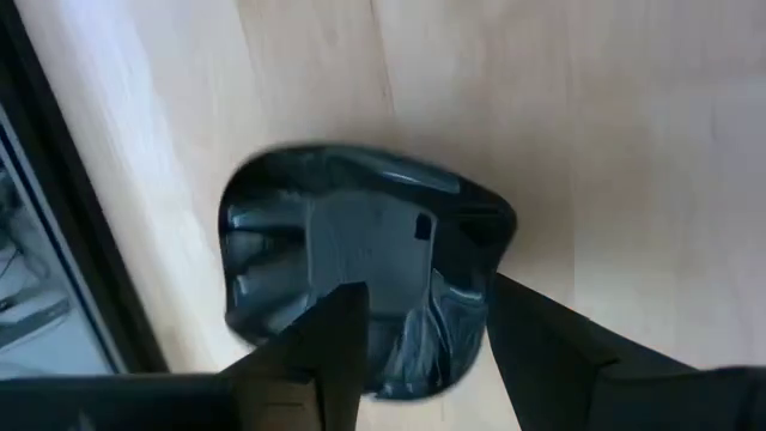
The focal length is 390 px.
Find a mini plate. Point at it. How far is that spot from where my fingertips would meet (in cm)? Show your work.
Where the fingertips would meet: pixel (422, 287), depth ≈ 11.0 cm
Mini plate: pixel (358, 259), depth ≈ 10.6 cm
Forward = object depth - fingertip depth = 10.6 - 11.0 = -0.4 cm
Right of the fingertips ≈ -1.8 cm
Down from the fingertips ≈ -0.8 cm
Distance = √(forward² + right² + down²) = √((-0.4)² + (-1.8)² + (-0.8)²) = 2.0 cm
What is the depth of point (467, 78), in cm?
10.1
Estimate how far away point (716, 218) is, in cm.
9.1
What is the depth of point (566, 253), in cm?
10.8
